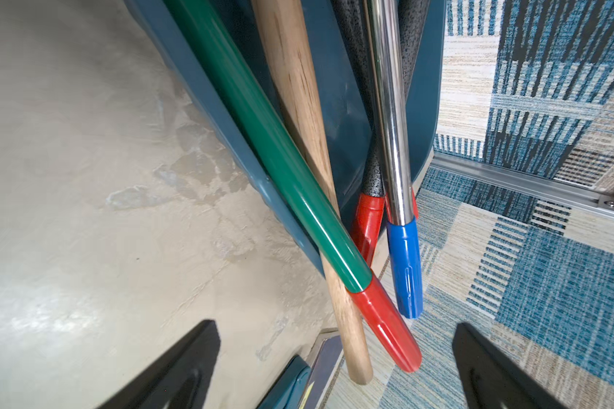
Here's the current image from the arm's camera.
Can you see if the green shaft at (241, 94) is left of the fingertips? yes
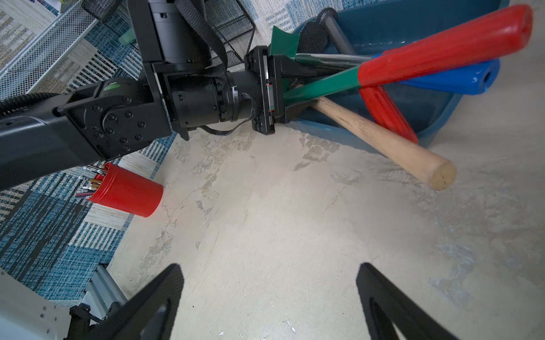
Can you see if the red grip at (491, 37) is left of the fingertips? no
